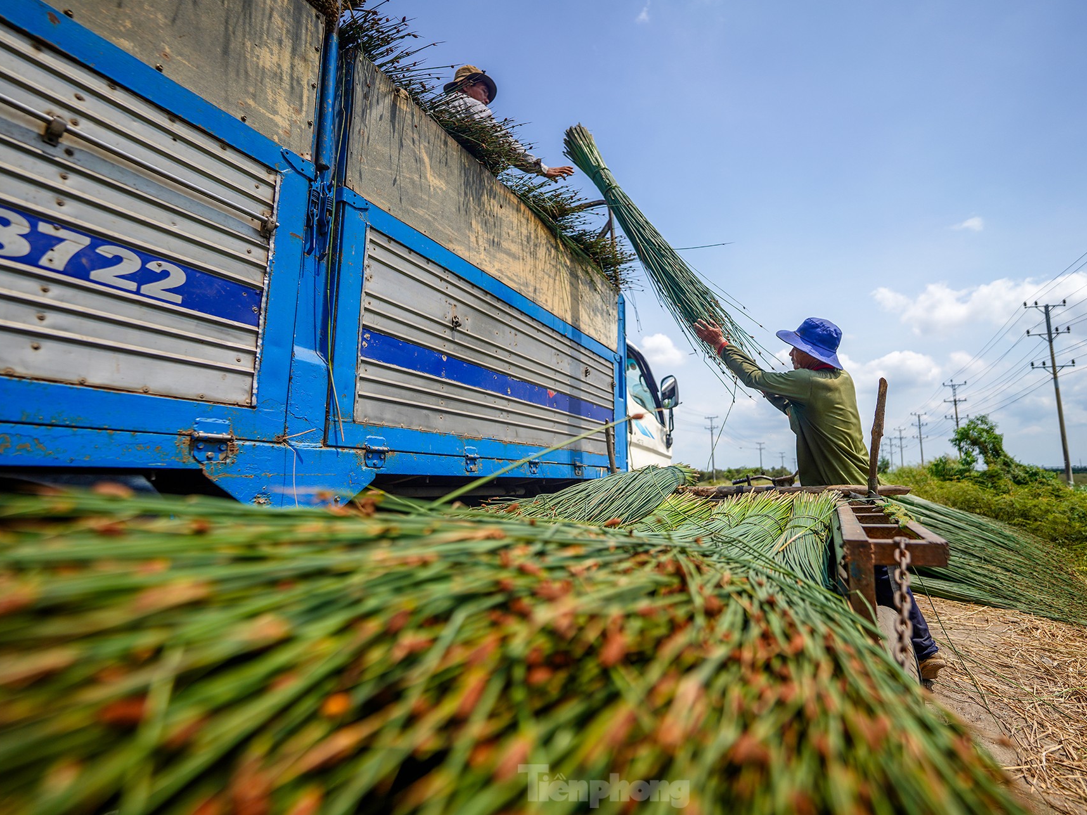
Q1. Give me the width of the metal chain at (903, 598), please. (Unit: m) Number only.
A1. 0.046

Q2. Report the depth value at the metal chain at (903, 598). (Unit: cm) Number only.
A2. 232.8

